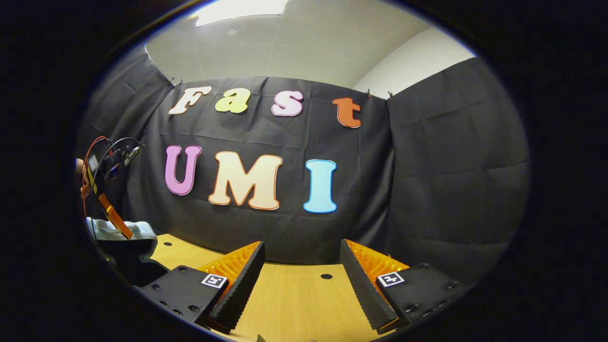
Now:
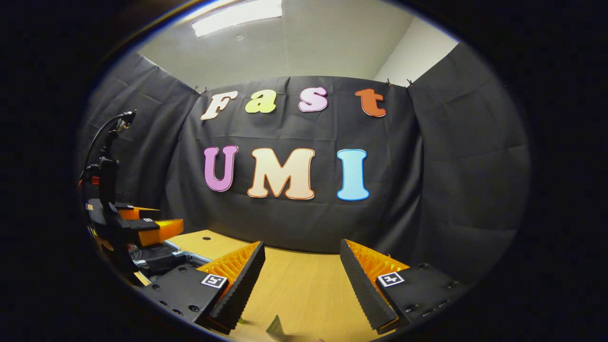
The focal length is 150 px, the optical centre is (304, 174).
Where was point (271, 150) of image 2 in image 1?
[237, 154]
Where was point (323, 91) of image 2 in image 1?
[299, 95]
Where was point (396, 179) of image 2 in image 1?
[364, 193]
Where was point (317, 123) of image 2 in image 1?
[288, 129]
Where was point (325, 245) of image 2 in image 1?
[289, 256]
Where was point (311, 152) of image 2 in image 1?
[279, 159]
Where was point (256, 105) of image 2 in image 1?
[227, 104]
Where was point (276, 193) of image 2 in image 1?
[239, 201]
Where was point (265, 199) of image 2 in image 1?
[227, 207]
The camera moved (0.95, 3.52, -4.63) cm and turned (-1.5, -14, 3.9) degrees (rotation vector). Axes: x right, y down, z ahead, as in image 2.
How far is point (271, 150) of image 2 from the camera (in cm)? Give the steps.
Match in image 1: (237, 154)
Lens distortion: small
With the camera's turn undone = (237, 154) rotated by (1.5, 14, -3.9) degrees = (276, 155)
Shift in x = 276 - 271 = 5 px, too small to triangulate
Depth ≈ 80.2 cm
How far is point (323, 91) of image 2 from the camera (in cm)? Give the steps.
Match in image 1: (299, 95)
Lens distortion: too large to triangulate
Depth ≈ 88.1 cm
